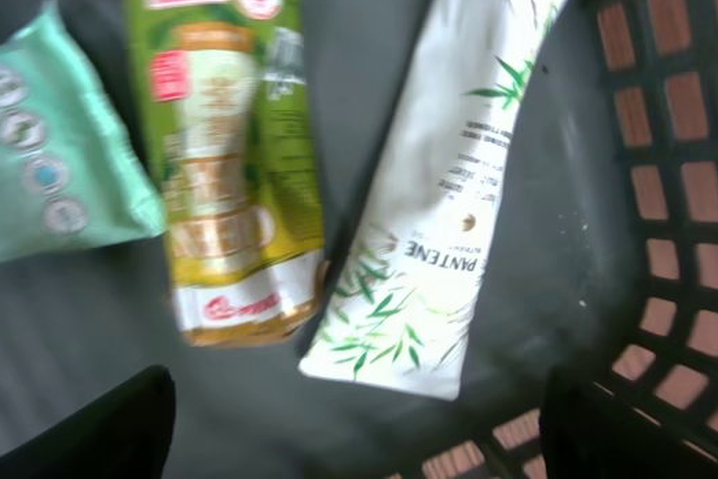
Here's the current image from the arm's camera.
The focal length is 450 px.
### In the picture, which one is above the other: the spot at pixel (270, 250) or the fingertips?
The spot at pixel (270, 250)

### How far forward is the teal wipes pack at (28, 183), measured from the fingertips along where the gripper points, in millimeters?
Approximately 72 millimeters

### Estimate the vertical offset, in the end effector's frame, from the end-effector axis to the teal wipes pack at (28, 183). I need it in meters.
Up by 0.021 meters

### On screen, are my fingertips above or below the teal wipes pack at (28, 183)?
Below

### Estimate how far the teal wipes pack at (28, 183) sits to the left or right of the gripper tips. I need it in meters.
Left by 0.109 meters

